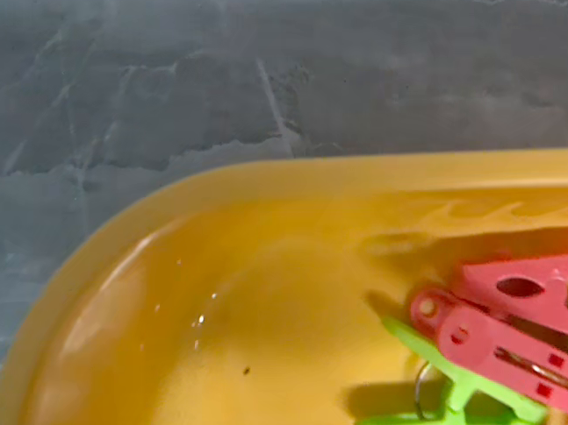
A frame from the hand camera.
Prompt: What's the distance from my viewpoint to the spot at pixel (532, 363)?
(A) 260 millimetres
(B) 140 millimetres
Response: (B) 140 millimetres

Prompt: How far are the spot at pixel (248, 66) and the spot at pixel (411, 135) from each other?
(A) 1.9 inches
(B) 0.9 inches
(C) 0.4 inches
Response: (A) 1.9 inches

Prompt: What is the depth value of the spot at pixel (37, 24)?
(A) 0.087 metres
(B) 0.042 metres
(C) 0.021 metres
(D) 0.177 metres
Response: (D) 0.177 metres

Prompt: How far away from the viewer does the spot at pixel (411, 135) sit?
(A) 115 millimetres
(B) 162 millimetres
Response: (B) 162 millimetres

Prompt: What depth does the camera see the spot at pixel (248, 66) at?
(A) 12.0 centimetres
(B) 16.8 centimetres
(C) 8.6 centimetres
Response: (B) 16.8 centimetres

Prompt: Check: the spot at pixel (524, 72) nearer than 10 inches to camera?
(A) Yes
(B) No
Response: (A) Yes

